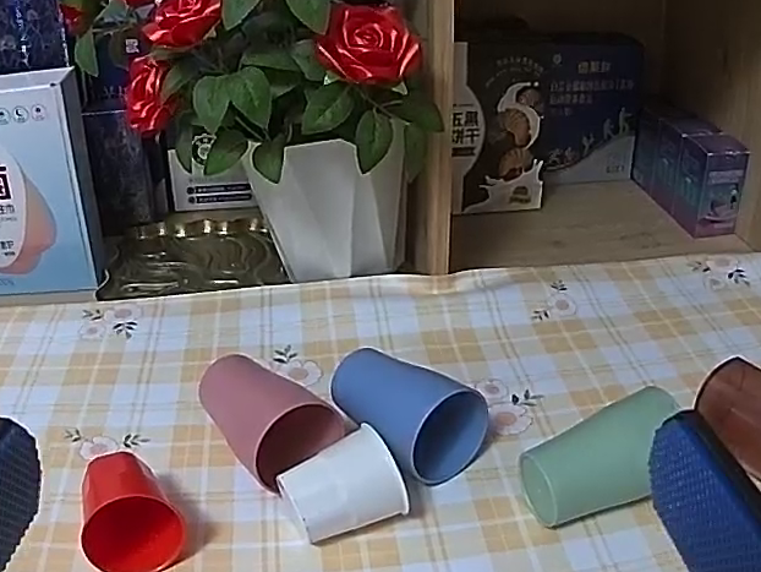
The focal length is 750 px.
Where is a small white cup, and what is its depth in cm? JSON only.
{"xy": [345, 483], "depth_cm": 43.5}
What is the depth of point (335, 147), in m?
0.657
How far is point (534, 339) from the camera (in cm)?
64.9
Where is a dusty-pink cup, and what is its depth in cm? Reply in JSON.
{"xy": [268, 413], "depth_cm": 47.1}
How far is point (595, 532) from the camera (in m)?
0.441
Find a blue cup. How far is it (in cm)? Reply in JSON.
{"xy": [415, 409], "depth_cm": 47.4}
